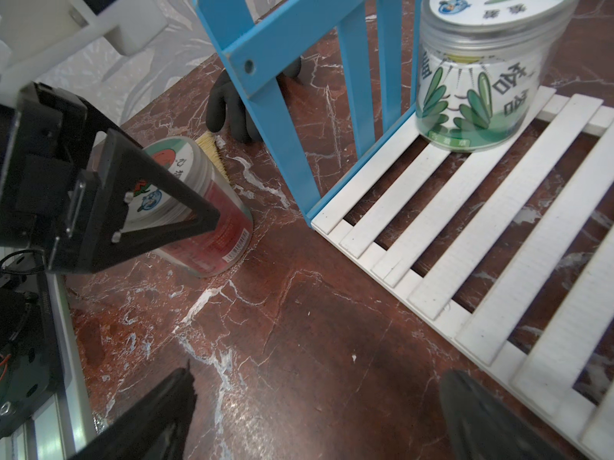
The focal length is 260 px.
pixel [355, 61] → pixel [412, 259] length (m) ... 0.129
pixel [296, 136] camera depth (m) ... 0.170
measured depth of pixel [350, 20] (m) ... 0.150
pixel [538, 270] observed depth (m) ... 0.149
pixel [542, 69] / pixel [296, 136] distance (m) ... 0.160
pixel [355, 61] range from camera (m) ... 0.170
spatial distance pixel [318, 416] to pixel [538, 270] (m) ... 0.160
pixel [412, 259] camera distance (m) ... 0.176
